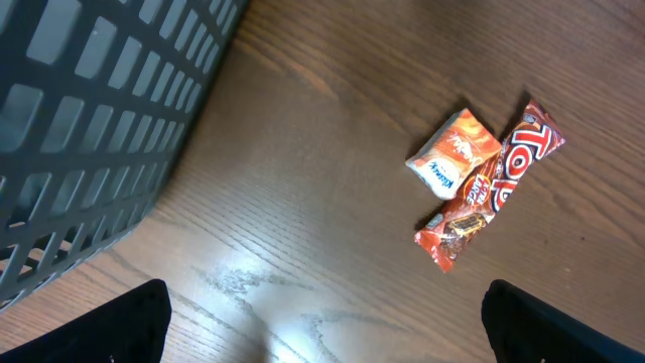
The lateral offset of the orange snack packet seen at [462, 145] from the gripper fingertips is 0.126 m right.
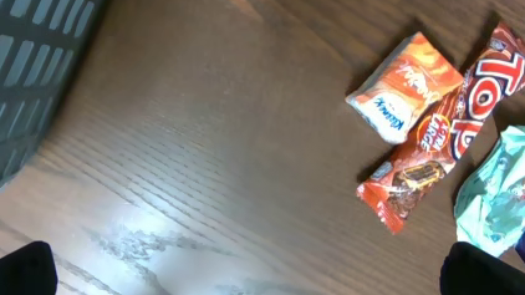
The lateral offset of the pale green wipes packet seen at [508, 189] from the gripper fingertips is 0.200 m right.
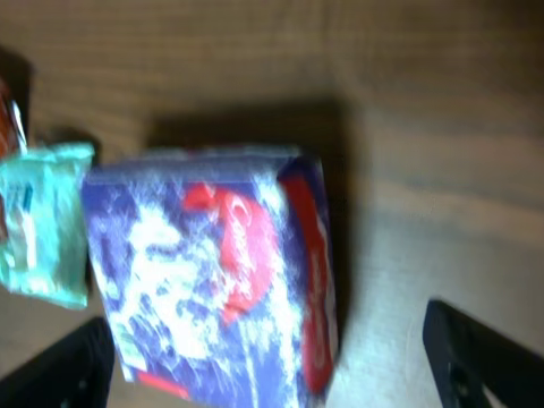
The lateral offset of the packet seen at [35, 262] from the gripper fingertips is 0.149 m left.
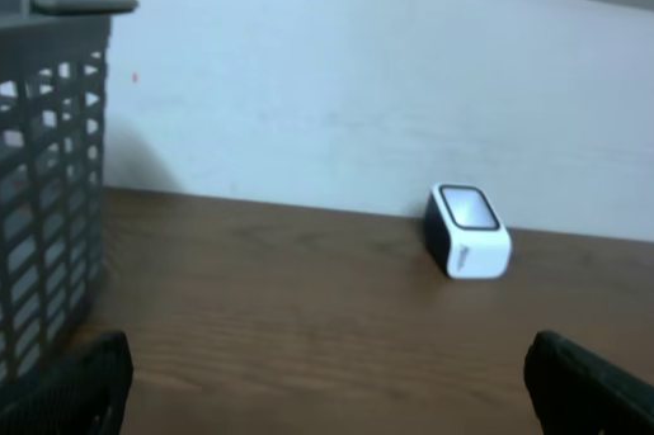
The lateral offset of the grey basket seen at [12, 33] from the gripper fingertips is 0.147 m left.
